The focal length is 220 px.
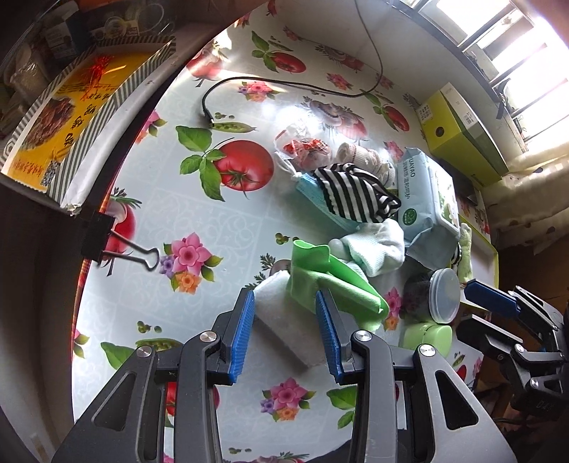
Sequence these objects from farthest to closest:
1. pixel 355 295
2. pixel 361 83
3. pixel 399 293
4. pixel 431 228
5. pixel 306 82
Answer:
pixel 361 83
pixel 306 82
pixel 399 293
pixel 431 228
pixel 355 295

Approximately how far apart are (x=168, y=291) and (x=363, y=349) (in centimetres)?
17.8

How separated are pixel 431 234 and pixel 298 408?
263 millimetres

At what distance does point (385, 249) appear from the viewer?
8.35 inches

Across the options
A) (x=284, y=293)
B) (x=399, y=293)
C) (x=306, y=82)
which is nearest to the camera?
(x=284, y=293)

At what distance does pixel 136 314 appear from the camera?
16.7 cm

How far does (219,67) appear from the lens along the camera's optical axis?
0.242 m

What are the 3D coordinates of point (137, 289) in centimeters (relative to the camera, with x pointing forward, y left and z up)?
(17.3, 14.0, -4.8)

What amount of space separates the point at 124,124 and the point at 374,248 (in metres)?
0.351

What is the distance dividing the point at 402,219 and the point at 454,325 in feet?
0.787

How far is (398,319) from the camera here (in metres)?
0.250

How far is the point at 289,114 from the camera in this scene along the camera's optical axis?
0.887 ft

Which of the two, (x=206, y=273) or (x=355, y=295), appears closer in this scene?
(x=355, y=295)

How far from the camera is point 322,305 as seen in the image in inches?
4.14

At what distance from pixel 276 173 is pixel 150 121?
16.8cm

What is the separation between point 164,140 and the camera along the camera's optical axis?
208 mm

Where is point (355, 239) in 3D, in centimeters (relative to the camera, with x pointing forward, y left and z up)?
(21.3, -7.3, 0.0)

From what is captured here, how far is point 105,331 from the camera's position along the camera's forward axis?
0.489 feet

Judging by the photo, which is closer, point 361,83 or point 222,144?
point 222,144

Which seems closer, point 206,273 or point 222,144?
point 206,273

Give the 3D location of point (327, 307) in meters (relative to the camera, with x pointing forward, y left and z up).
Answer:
(0.102, -0.022, -0.033)

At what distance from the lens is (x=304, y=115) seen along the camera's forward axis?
27.8cm

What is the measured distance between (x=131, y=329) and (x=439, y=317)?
33.6 centimetres
